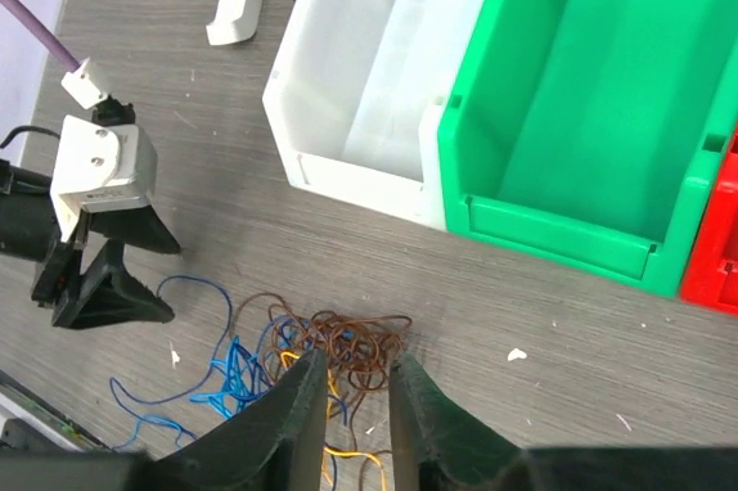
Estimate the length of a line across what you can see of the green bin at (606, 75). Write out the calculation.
Actual size: about 12.1 cm
Opposite edges: (467, 51), (727, 146)
Apparent size = sqrt((727 - 467)^2 + (146 - 51)^2) = 277 px
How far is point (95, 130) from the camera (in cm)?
29.7
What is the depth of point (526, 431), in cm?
30.9
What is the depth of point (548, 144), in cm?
31.9
